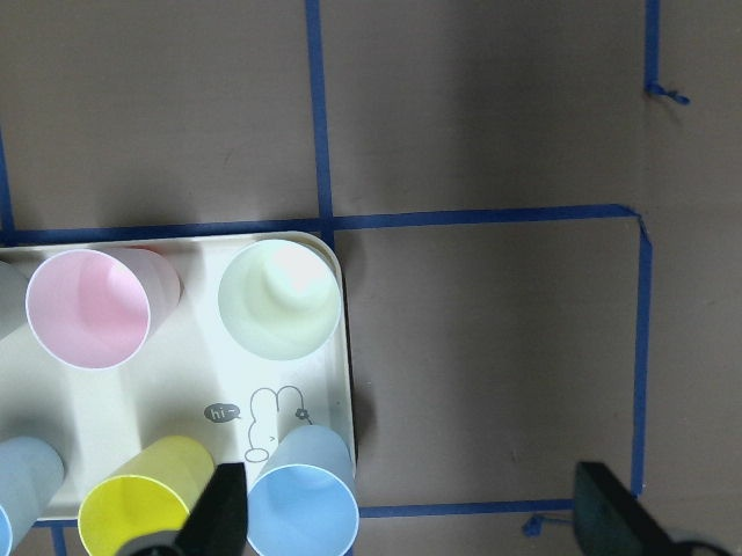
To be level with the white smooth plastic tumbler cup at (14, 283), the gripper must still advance 22.5 cm.
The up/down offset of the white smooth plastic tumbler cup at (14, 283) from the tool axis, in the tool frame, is 3.2 cm up.
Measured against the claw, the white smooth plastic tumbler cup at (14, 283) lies left.
